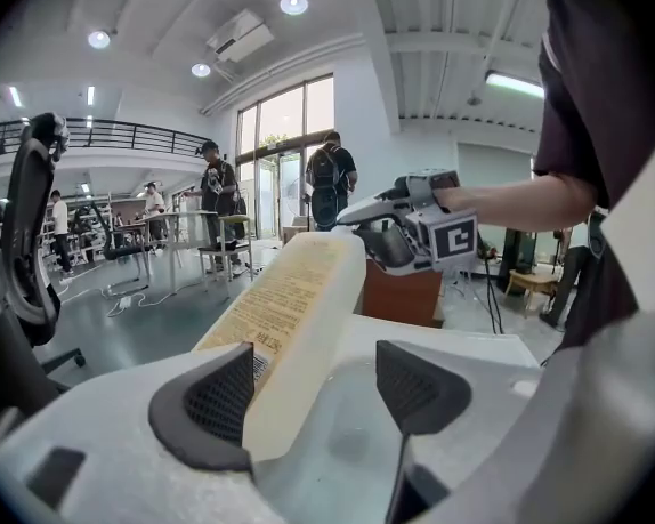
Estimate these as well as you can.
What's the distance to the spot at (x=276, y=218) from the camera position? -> 496 centimetres
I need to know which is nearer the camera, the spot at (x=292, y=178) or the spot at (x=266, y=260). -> the spot at (x=266, y=260)
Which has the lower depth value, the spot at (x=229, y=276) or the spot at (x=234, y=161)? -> the spot at (x=229, y=276)
